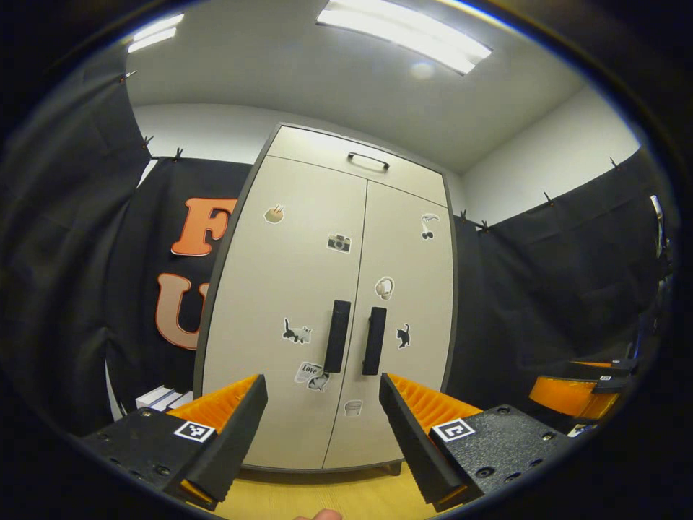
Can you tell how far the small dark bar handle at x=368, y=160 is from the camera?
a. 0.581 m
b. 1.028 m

a

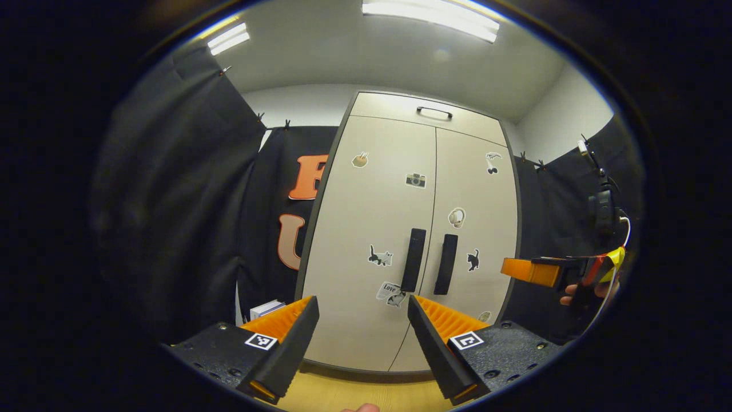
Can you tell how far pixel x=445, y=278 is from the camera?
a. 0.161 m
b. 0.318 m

b

